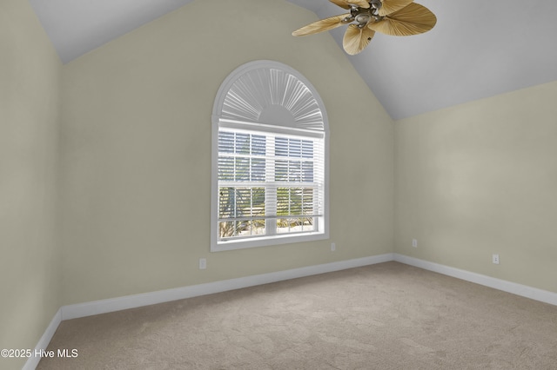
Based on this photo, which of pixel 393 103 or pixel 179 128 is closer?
pixel 179 128

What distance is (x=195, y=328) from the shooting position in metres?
2.56

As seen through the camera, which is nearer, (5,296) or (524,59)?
(5,296)

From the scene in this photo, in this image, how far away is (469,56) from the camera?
342 centimetres

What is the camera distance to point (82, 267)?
2.80 meters

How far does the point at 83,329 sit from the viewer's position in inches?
101

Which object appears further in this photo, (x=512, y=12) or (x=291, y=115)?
(x=291, y=115)

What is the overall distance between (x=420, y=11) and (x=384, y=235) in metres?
3.54

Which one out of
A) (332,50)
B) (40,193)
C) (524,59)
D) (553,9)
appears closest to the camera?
(40,193)

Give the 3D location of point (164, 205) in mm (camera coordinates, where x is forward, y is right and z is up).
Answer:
(3146, -1200, -214)

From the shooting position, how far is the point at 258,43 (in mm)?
3723

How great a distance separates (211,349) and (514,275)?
135 inches

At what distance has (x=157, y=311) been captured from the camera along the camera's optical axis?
9.53ft

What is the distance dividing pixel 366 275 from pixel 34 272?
355 cm

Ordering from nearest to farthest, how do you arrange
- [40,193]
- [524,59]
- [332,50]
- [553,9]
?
[40,193] → [553,9] → [524,59] → [332,50]

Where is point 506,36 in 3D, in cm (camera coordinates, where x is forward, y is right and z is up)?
(302, 229, 149)

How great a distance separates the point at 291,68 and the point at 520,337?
143 inches

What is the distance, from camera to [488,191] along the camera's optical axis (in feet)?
12.1

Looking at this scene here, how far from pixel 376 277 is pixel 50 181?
3.72m

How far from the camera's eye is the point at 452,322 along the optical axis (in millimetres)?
2678

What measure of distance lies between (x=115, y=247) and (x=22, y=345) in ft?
3.87

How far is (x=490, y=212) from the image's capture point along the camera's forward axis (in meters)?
3.67

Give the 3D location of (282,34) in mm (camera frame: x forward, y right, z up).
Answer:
(3908, 51, 1966)
